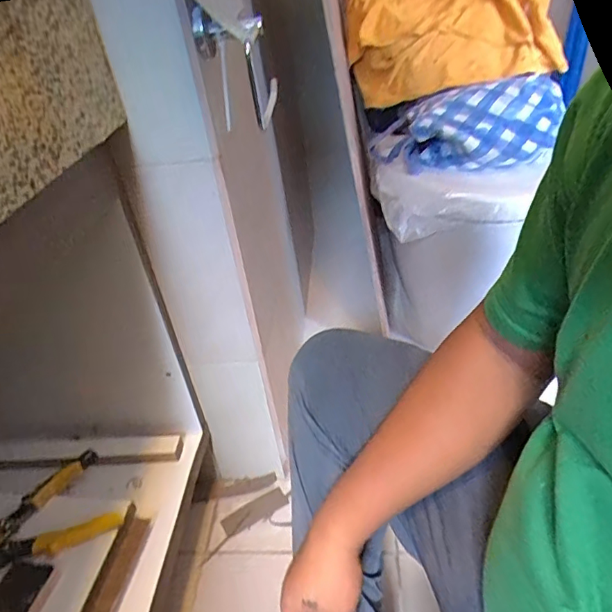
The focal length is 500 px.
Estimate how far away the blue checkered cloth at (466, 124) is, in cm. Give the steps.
Endpoints: (368, 150), (565, 112)
Physical size ≈ 31.9 cm
Apparent size = √((565 − 368)² + (150 − 112)²) = 201 px
Depth = focal length × physical size ÷ apparent size = 500 × 31.9 ÷ 201 = 79.4 cm
